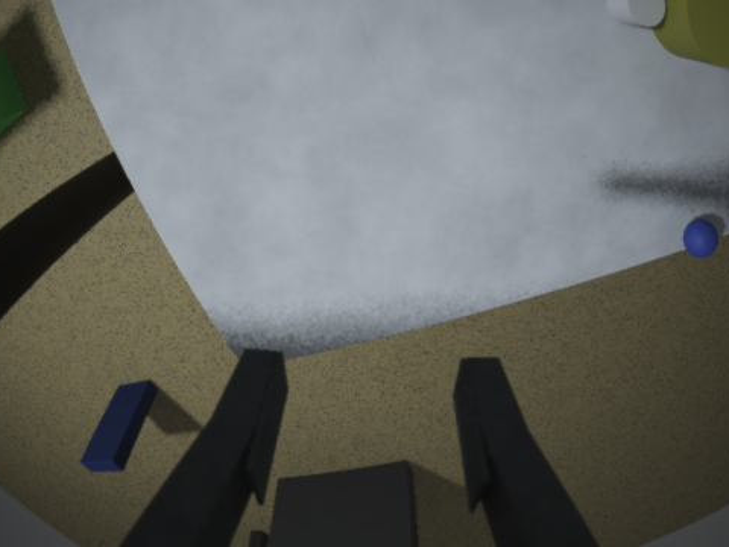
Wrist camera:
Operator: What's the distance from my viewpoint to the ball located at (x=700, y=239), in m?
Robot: 0.212
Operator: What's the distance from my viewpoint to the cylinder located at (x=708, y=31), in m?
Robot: 0.133
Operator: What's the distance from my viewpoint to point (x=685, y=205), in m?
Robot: 0.224
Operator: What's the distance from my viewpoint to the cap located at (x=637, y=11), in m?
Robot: 0.146
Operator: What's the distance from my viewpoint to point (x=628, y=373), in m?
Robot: 1.447
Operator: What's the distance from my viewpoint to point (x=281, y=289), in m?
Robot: 0.264
